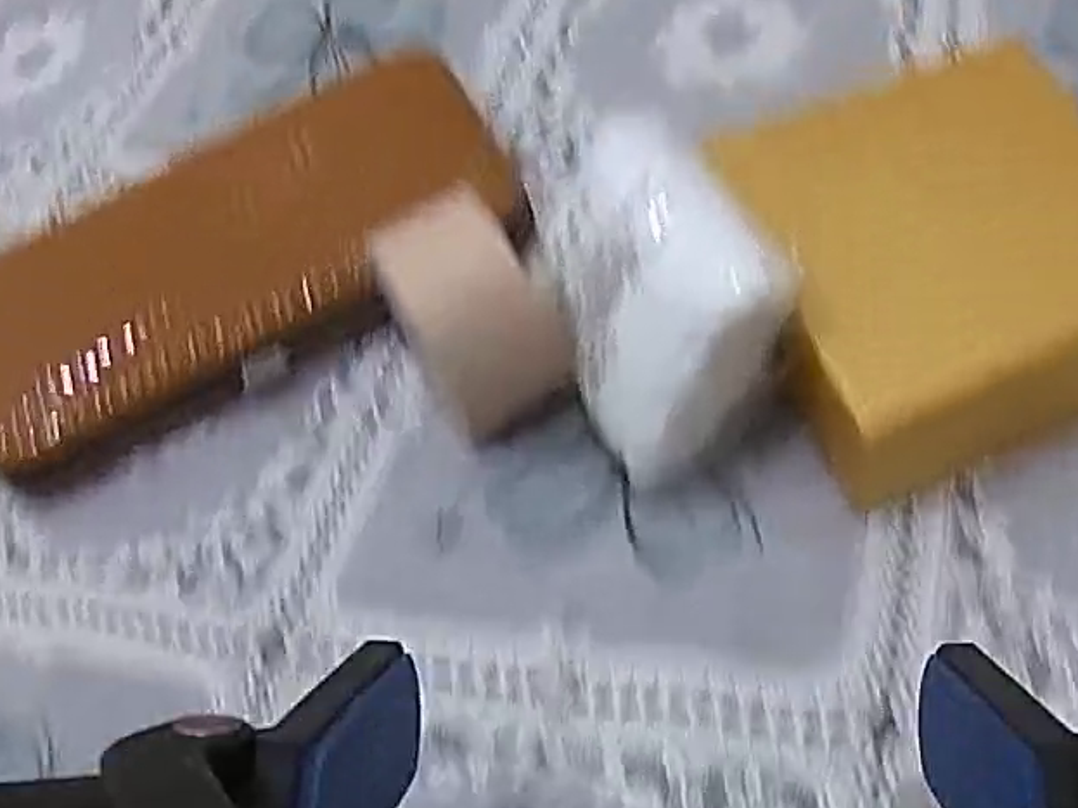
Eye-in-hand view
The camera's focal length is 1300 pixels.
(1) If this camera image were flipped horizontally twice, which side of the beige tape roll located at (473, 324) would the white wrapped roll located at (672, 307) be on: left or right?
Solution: right
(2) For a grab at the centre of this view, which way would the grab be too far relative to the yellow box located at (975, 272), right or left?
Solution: left
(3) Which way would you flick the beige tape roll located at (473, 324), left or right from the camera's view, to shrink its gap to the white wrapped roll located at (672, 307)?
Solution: right
